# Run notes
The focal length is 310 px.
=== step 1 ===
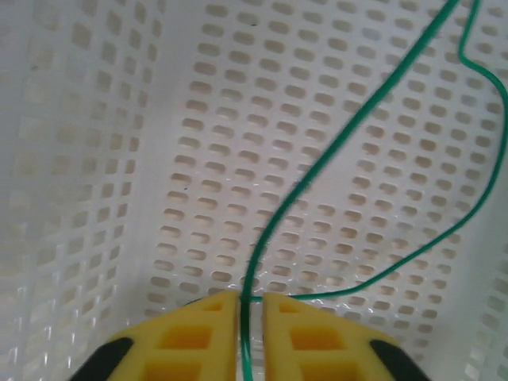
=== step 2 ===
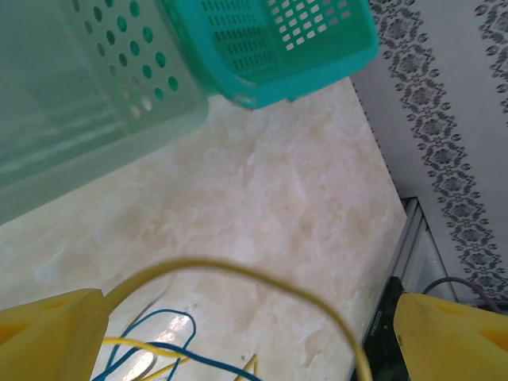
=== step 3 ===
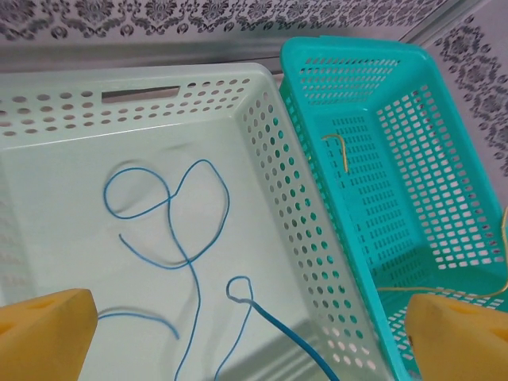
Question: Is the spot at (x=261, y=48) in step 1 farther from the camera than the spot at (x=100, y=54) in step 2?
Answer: No.

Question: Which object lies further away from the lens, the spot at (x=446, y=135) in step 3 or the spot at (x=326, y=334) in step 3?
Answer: The spot at (x=446, y=135) in step 3.

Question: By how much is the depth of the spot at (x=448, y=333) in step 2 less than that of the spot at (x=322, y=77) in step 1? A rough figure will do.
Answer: 9 centimeters.

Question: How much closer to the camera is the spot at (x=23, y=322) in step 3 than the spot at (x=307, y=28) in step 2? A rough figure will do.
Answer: 27 centimeters.

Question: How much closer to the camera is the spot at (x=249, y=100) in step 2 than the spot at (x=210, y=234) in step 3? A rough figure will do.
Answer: 15 centimeters.

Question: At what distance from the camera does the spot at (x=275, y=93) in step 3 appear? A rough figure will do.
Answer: About 31 centimeters.

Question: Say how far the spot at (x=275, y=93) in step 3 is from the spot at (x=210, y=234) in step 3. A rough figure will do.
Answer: About 16 centimeters.

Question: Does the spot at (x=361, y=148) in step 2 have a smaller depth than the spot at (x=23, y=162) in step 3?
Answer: No.

